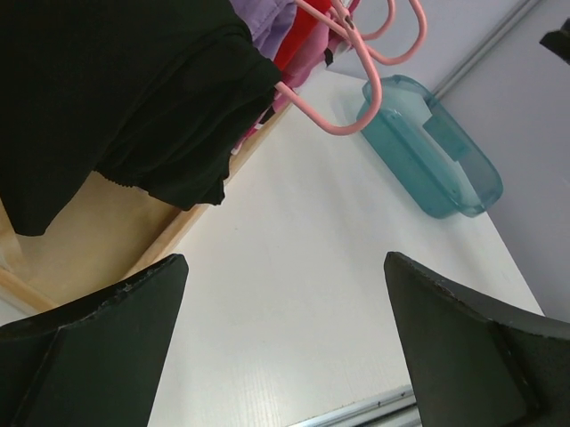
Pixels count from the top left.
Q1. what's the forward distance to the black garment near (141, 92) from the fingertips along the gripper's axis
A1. 7.3 centimeters

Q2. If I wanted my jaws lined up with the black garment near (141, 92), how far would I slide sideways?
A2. left: 7.0 centimeters

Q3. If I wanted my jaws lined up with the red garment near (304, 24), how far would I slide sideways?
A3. right: 1.3 centimeters

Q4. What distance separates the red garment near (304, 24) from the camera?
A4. 23.3 centimeters

